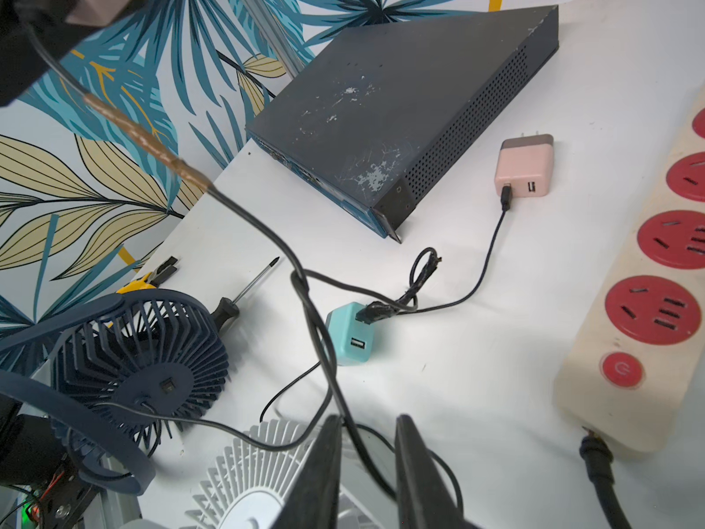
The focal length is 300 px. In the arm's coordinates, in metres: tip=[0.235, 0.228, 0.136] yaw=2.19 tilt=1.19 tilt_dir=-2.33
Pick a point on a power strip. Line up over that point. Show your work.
Power strip: at (683, 256)
Going straight down, the gripper lands at: (458, 473)
Offset right in the picture ≈ 0.145 m
Offset up in the picture ≈ 0.083 m
Picture right, in the arm's axes = (cos(yaw), sin(yaw)) = (cos(2.19), sin(2.19)) = (-0.580, 0.814)
Picture up, in the arm's axes = (-sin(yaw), cos(yaw)) = (-0.814, -0.580)
Move = offset right × picture right + offset up × picture up = 0.145 × (-0.580, 0.814) + 0.083 × (-0.814, -0.580) = (-0.152, 0.070) m
Target = tip + move = (0.235, 0.228) + (-0.152, 0.070) = (0.083, 0.298) m
Length of the move = √((-0.152)² + 0.070²) = 0.167 m
Lined up before the move (within 0.02 m)? 0.167 ≥ 0.02, so no
